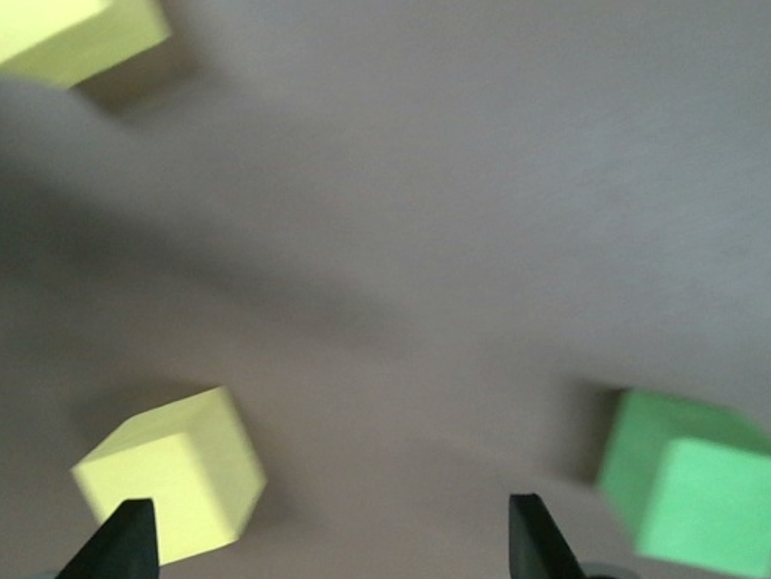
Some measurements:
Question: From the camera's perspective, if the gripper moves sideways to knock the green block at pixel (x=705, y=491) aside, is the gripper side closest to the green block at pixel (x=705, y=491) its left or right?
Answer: right

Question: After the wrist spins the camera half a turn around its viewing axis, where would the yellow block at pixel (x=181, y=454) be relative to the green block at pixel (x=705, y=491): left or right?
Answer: right

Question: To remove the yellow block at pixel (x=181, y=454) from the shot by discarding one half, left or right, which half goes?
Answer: left

